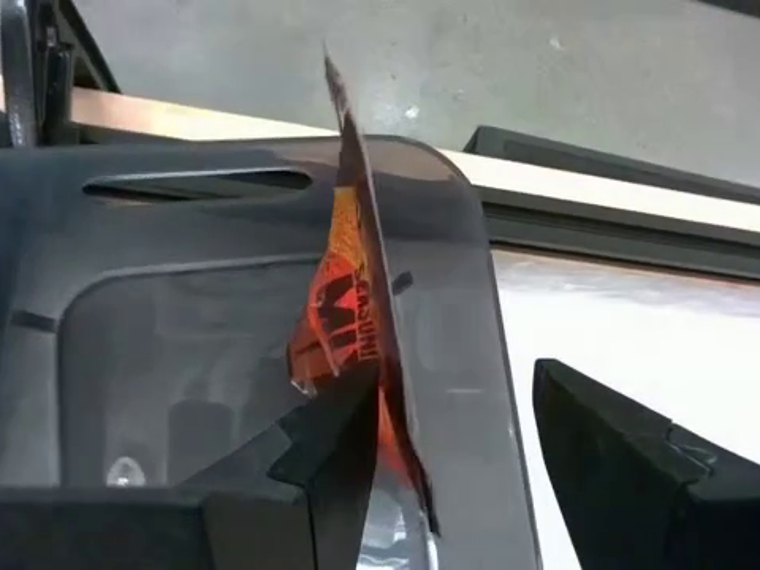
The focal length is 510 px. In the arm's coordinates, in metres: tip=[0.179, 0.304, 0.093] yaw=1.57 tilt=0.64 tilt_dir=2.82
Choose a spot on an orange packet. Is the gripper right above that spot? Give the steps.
Orange packet: at (352, 323)
Spot straight below the gripper: (434, 385)
Offset right in the image ≈ -0.021 m
Offset up in the image ≈ 0.016 m
Image right, in the arm's axes = (cos(yaw), sin(yaw)) = (cos(1.57), sin(1.57)) = (0.001, 1.000)
Image up, in the arm's axes = (-sin(yaw), cos(yaw)) = (-1.000, 0.001)
Move = offset right × image right + offset up × image up = -0.021 × (0.001, 1.000) + 0.016 × (-1.000, 0.001) = (-0.016, -0.021) m
Target = tip + move = (0.179, 0.304) + (-0.016, -0.021) = (0.163, 0.283) m
Length of the move = √((-0.016)² + (-0.021)²) = 0.026 m
Lined up (within 0.02 m)? 0.026 ≥ 0.02, so no
